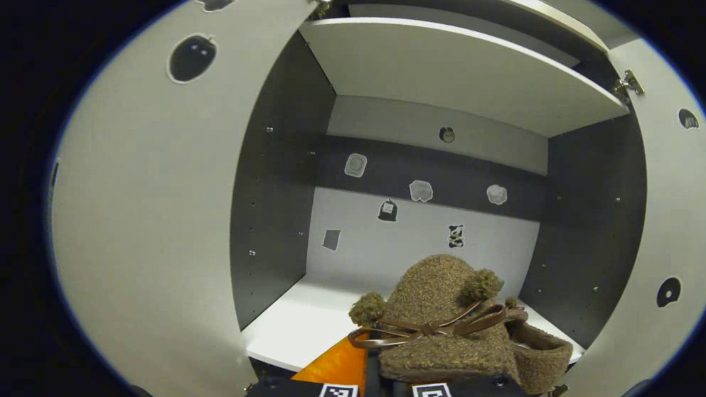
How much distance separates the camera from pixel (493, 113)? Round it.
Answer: 13 in
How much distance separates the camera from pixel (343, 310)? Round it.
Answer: 15 in
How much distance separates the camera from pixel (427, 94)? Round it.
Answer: 13 in
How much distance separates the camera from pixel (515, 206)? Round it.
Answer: 15 in
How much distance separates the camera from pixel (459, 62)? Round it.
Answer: 9 in
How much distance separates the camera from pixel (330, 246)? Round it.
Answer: 18 in
